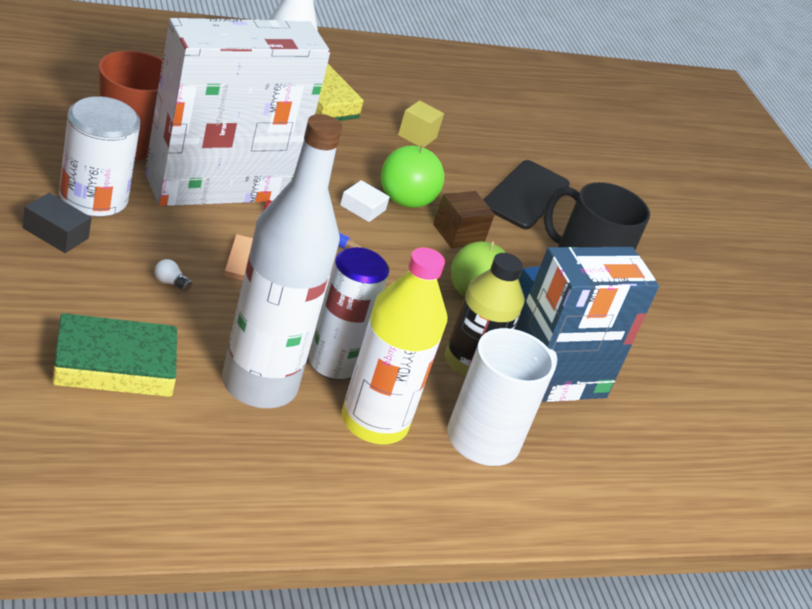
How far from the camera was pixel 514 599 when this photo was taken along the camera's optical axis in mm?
2431

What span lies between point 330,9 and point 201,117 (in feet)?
8.50

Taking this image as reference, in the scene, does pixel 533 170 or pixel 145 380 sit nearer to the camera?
pixel 145 380

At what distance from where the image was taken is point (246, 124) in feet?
4.90

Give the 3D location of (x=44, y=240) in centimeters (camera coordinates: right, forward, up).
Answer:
(-37.4, 142.8, 6.6)

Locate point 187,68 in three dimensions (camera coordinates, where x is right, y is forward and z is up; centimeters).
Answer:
(-22.5, 141.8, 24.3)

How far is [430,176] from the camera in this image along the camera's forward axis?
1602 mm

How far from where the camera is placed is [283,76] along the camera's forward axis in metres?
1.47

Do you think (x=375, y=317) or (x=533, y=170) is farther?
(x=533, y=170)

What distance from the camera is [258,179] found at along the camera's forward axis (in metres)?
1.55

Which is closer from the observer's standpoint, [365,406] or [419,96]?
[365,406]

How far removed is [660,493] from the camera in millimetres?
1367

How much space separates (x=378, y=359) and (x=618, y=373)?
0.35 m

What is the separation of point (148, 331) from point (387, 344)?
24.0 centimetres

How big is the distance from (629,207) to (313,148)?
0.54 m

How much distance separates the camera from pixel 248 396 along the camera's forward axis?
1.31m

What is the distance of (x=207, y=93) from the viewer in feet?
4.75
